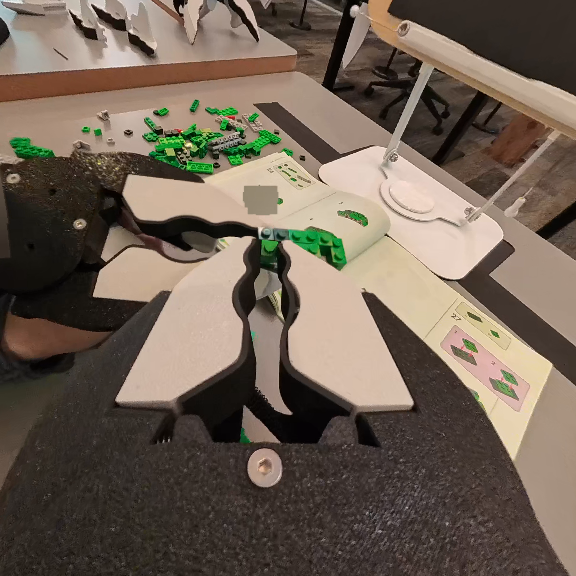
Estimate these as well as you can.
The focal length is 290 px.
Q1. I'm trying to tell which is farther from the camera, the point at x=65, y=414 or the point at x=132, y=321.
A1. The point at x=132, y=321.

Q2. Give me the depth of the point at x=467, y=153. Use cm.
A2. 206.0 centimetres.

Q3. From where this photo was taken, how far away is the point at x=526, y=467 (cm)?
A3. 24.9 centimetres.

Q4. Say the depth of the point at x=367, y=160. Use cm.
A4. 43.8 centimetres.

